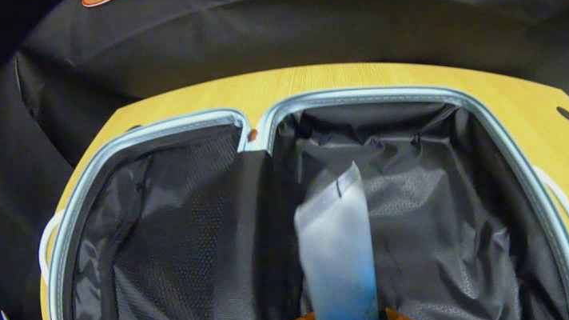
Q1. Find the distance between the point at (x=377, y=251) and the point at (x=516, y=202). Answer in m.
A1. 0.128 m

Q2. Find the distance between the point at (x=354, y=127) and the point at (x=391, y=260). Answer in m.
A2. 0.159 m

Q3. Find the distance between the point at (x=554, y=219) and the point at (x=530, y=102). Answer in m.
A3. 0.394 m

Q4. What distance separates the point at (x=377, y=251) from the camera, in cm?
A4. 18.0 cm

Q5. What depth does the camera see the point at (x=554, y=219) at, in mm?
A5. 97 mm

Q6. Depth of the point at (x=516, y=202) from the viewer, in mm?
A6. 136 mm

